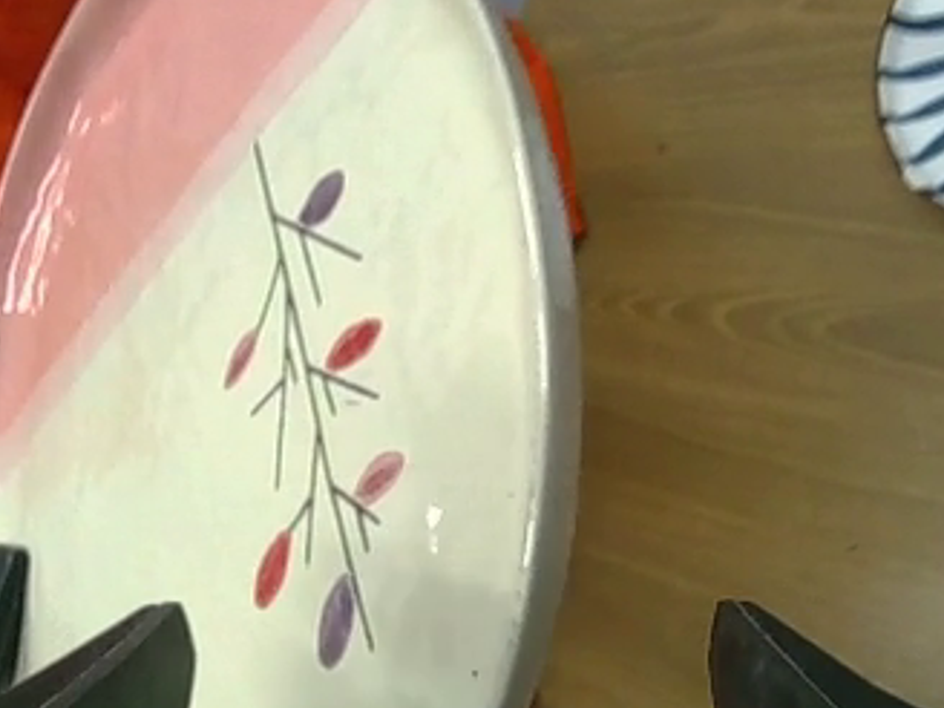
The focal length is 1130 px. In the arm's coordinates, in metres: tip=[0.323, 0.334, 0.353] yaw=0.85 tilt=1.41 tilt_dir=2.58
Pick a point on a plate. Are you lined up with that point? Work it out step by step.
Plate: pixel (274, 358)
Going straight down, the gripper lands at: (445, 630)
Gap right in the image ≈ -0.034 m
Gap up in the image ≈ 0.054 m
Image right, in the arm's axes = (cos(yaw), sin(yaw)) = (cos(0.85), sin(0.85)) = (0.660, 0.751)
Image up, in the arm's axes = (-sin(yaw), cos(yaw)) = (-0.751, 0.660)
Move = gap right × image right + gap up × image up = -0.034 × (0.660, 0.751) + 0.054 × (-0.751, 0.660) = (-0.063, 0.010) m
Goal = tip + move = (0.323, 0.334) + (-0.063, 0.010) = (0.260, 0.344) m
Distance to move = √((-0.063)² + 0.010²) = 0.064 m
Lined up (within 0.02 m)? 0.064 ≥ 0.02, so no
